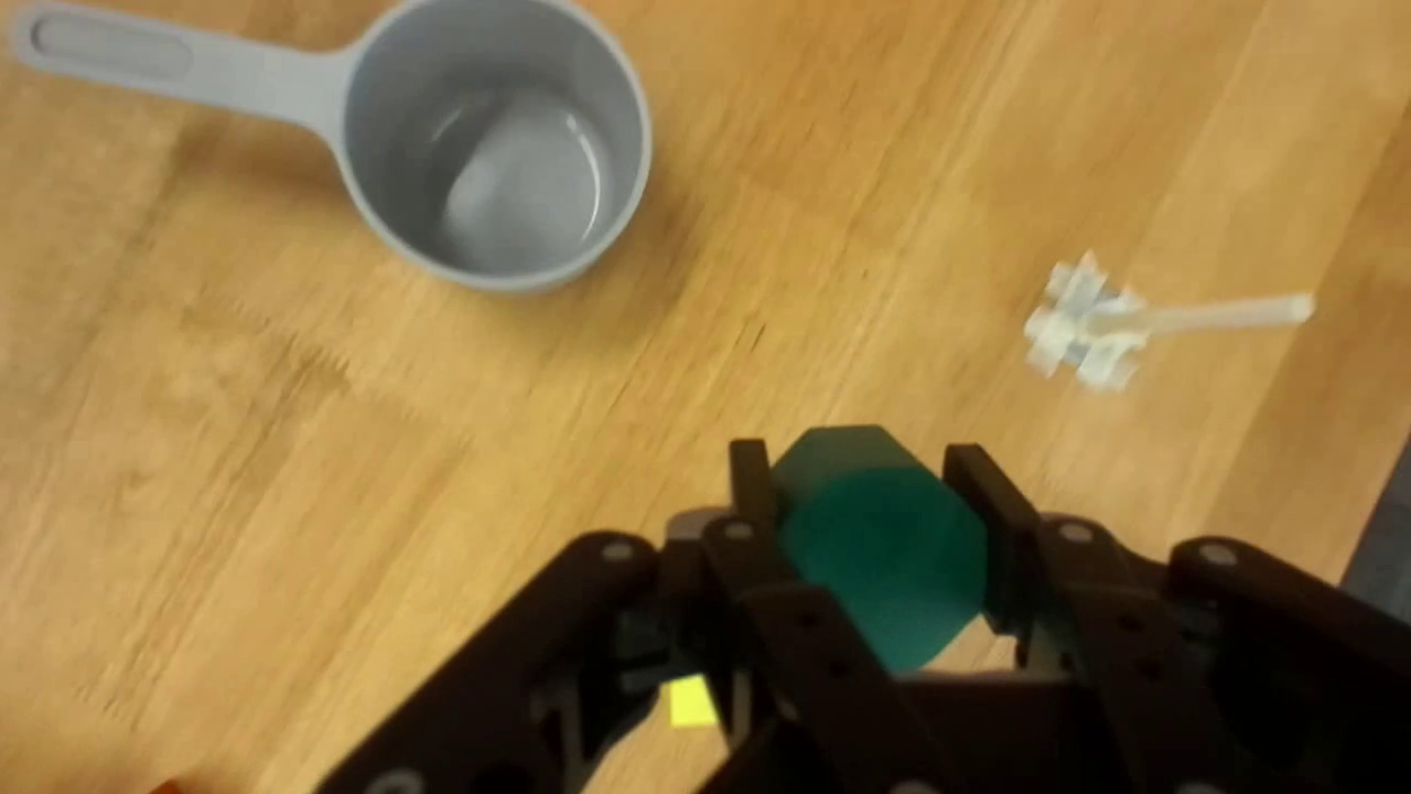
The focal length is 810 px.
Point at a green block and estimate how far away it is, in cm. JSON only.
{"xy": [879, 527], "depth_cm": 14.3}
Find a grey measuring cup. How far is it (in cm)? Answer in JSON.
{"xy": [477, 106], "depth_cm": 27.7}
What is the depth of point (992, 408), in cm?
31.1
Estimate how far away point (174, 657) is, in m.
0.266
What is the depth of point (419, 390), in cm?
27.9
